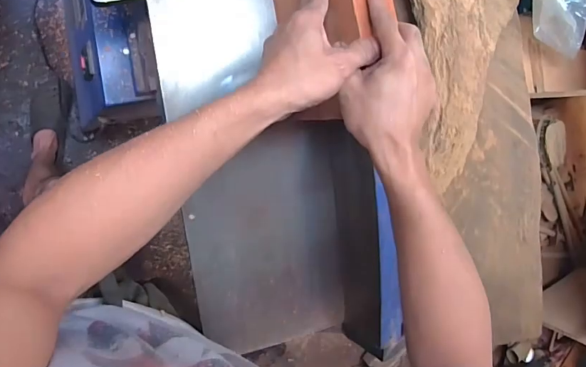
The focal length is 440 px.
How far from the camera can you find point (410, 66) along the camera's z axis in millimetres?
358

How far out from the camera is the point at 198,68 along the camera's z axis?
0.50m

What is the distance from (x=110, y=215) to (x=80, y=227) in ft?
0.07

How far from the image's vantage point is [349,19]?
39.2cm

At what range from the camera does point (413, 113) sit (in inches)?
14.49

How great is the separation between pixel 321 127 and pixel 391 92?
23.1cm

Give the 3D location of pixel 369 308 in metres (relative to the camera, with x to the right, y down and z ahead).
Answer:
(0.108, 0.167, 0.574)

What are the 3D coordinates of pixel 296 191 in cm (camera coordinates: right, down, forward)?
(0.5, 1.1, 58.0)

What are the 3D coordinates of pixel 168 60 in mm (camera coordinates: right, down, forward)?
(-143, -144, 486)

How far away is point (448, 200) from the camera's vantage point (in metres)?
1.59

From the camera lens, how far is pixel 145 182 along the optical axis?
11.62 inches

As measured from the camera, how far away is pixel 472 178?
151.9cm

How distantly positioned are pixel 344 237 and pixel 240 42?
297 mm

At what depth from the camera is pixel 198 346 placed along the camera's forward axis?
14.30 inches

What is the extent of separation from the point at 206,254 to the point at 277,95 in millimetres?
268

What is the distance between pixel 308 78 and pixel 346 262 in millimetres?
348

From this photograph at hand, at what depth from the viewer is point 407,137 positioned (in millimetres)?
368

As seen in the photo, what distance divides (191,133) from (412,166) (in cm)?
18.7
